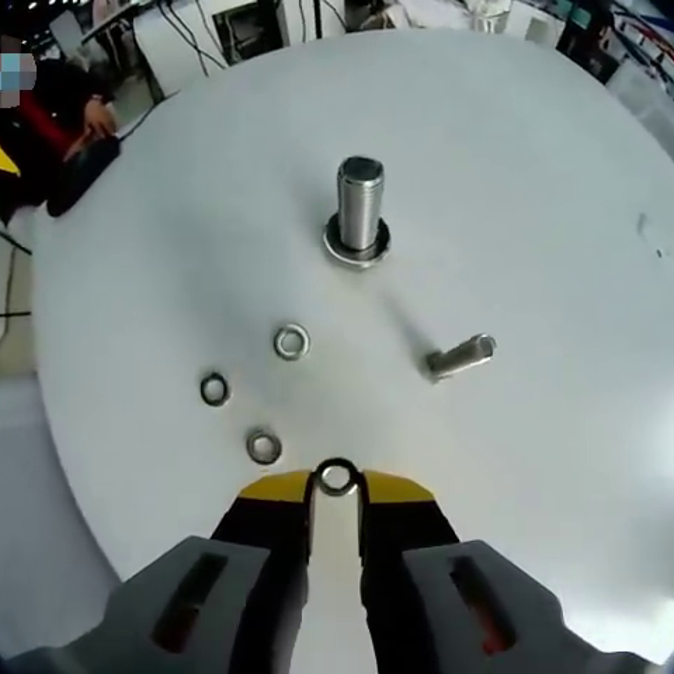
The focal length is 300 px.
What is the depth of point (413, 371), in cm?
15.0
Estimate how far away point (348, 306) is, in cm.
16.0
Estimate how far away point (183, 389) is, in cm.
15.7
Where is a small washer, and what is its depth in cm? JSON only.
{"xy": [289, 330], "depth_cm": 15.9}
